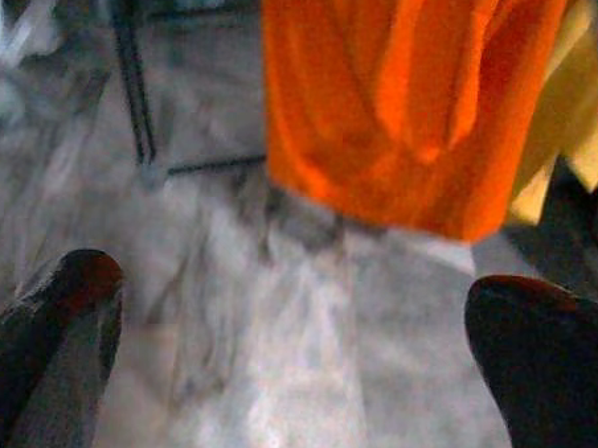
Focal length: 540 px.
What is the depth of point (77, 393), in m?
0.076
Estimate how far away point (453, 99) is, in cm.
57.0
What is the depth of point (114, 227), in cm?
101.0
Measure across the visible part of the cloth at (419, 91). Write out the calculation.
True size ~ 32.1 cm
Opposite edges: (267, 91), (539, 91)
Size in the image = 539 - 267 = 272 px
